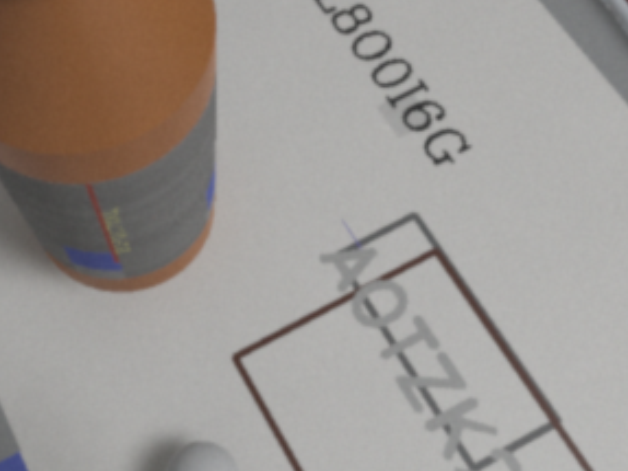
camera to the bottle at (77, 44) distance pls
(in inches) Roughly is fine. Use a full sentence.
The range from the camera to the bottle at (77, 44) is 5in.

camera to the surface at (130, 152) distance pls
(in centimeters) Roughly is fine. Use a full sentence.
Along the camera's viewing axis, the surface at (130, 152) is 15cm out.

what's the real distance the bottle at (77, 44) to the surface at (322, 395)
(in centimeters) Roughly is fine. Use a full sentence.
Measured in 3D, the distance from the bottle at (77, 44) to the surface at (322, 395) is 14cm.

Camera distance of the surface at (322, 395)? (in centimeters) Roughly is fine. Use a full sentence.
The depth of the surface at (322, 395) is 23cm.

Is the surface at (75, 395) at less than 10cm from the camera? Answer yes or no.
No

